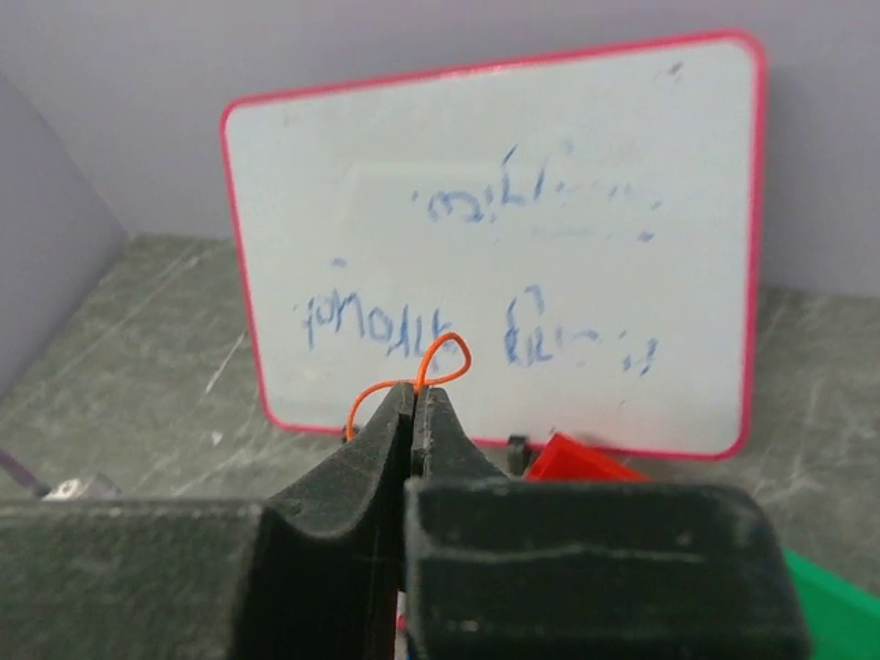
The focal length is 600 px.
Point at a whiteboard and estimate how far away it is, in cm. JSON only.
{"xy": [508, 202], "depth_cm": 44.7}
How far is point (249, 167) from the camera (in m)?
0.51
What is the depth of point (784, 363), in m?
0.52
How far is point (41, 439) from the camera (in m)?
0.67
